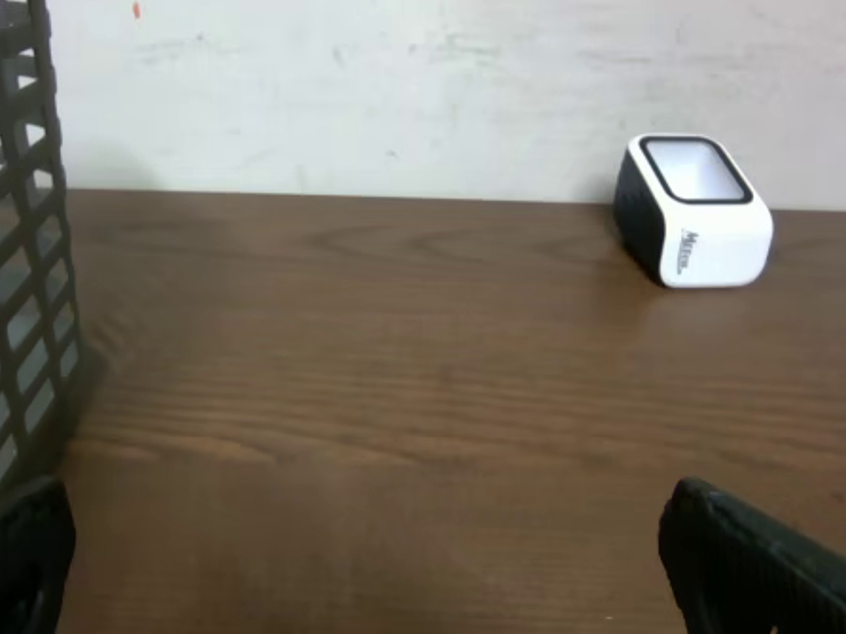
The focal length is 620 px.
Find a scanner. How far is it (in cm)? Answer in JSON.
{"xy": [695, 212], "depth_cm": 45.8}
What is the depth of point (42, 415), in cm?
28.5
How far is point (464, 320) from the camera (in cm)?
43.6
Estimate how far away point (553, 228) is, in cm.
56.7
